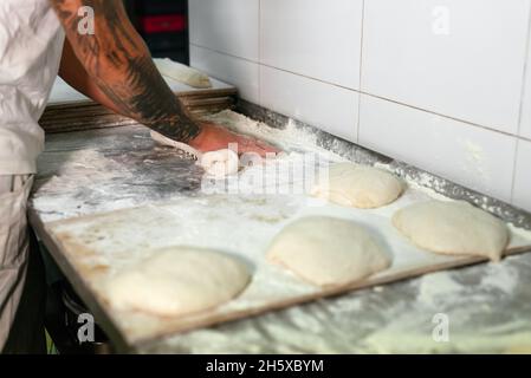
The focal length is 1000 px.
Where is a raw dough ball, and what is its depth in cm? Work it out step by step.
Location: (177, 282)
Opposite edges: (107, 292), (247, 273)
Span in pixels = sqrt((247 - 107)**2 + (292 - 273)**2) = 141 px
True span ~ 22.0 cm
Distance = focal length * true span / span in pixels = 1000 * 22.0 / 141 = 156.0 cm
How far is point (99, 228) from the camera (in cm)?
175.9
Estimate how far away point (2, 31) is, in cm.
189.0
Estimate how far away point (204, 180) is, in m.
2.035
